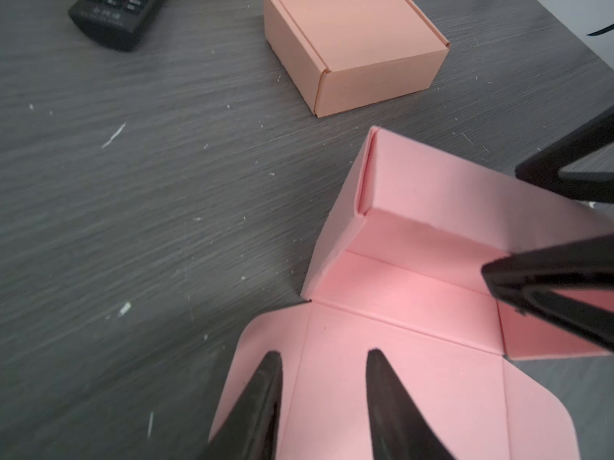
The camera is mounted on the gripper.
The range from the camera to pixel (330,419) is 15 centimetres.
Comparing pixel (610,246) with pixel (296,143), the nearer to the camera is pixel (610,246).
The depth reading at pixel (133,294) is 16 centimetres.
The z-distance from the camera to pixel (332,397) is 15 centimetres.
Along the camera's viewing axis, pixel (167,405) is 14 centimetres out.
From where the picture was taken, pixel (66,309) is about 15 centimetres away.
